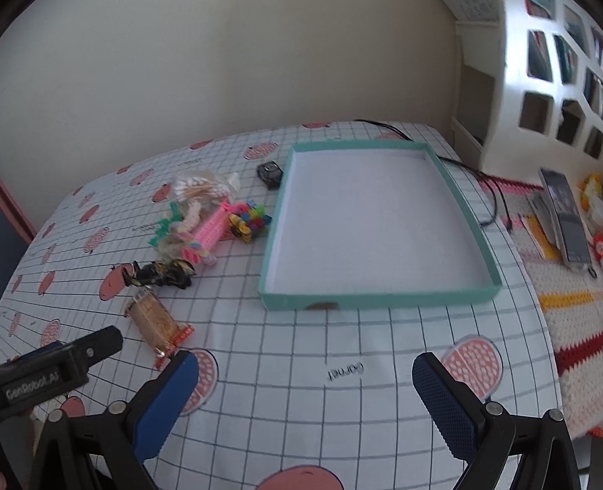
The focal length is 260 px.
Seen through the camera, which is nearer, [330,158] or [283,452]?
[283,452]

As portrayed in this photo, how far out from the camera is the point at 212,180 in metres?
0.32

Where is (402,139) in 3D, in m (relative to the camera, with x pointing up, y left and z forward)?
(0.215, -0.199, 0.459)

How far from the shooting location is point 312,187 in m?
0.36

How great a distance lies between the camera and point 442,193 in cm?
32.2

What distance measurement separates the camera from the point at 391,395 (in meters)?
0.17

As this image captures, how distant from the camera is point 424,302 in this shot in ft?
0.71

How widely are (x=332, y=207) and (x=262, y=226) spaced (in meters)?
0.09

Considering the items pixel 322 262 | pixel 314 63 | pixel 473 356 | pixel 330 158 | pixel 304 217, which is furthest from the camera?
pixel 314 63

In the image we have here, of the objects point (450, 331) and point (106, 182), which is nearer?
point (450, 331)

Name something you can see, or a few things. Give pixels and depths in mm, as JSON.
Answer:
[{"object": "grid-patterned cloth", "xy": [299, 359], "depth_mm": 207}]

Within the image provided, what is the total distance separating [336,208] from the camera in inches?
12.99

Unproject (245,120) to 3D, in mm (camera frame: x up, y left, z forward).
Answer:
(323, 142, 601)

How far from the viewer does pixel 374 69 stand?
48.6 centimetres

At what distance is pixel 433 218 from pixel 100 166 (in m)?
0.95

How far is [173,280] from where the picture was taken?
0.27 m

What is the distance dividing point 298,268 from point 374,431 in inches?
6.99

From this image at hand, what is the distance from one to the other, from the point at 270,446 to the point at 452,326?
192 millimetres
